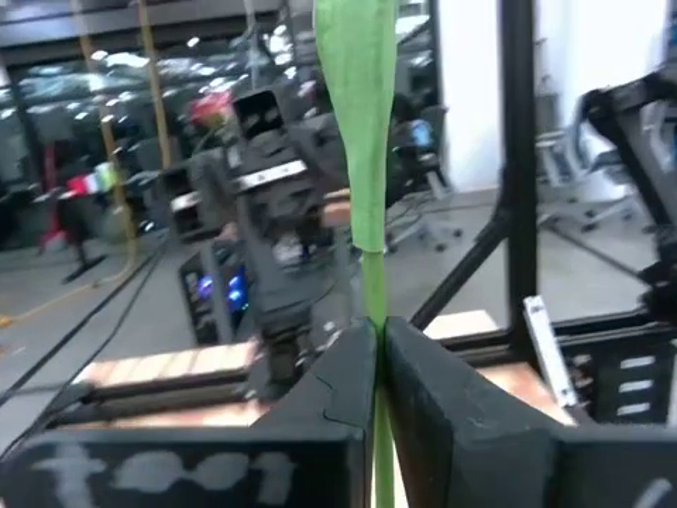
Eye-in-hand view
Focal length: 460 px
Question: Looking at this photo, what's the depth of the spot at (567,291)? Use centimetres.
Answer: approx. 262 cm

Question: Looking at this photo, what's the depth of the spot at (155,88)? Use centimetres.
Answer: approx. 404 cm

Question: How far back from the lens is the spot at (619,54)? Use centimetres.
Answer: approx. 341 cm

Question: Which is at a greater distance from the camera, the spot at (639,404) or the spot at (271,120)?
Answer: the spot at (639,404)

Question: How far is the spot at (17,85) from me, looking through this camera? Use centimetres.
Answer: approx. 416 cm

